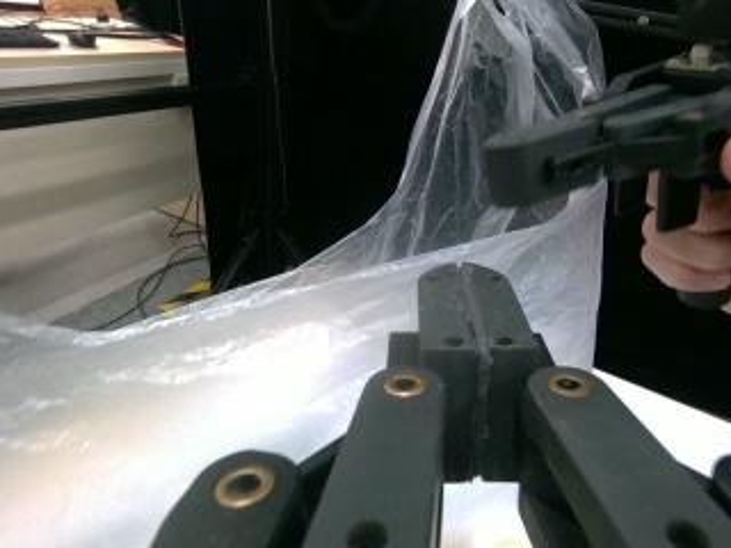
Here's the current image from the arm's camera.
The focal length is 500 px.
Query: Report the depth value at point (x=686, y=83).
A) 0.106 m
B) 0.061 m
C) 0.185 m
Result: C)
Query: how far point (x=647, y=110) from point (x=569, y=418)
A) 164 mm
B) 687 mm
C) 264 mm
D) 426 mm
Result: A)
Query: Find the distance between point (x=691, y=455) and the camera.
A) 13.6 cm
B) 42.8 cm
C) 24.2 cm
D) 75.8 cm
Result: B)
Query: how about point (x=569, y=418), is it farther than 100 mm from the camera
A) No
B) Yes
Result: A)
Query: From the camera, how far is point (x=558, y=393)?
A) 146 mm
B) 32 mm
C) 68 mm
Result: C)
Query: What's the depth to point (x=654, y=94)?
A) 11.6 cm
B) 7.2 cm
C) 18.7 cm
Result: C)
